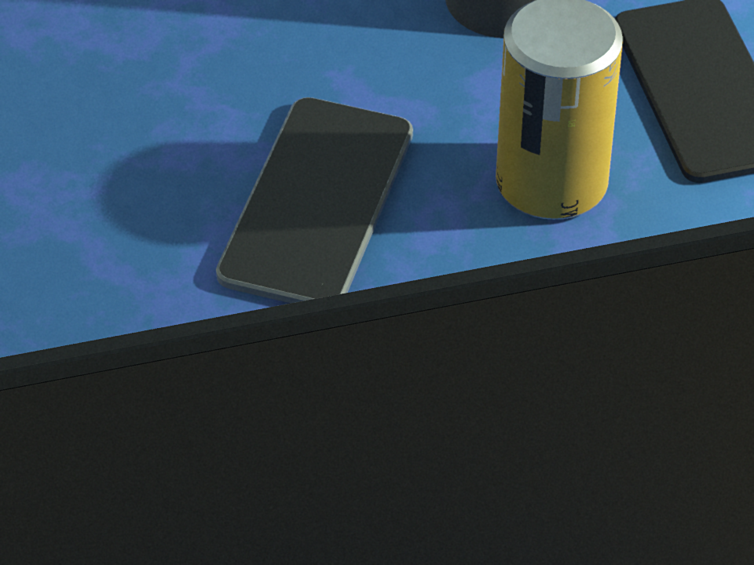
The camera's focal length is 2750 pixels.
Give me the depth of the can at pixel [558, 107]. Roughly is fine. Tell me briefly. About 153cm from the camera.
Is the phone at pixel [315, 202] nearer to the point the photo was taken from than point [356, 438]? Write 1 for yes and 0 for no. 0
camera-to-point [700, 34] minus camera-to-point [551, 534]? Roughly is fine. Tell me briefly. 57cm behind.
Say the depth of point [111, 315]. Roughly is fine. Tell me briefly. Close to 155cm.
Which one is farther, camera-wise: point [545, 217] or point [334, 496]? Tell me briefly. Point [545, 217] is the more distant one.
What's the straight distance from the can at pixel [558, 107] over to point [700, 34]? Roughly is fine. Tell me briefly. About 20cm, straight-line.
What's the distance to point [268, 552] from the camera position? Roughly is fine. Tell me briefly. Approximately 108cm.
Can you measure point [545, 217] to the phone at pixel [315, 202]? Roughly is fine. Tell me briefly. I'd say 13cm.
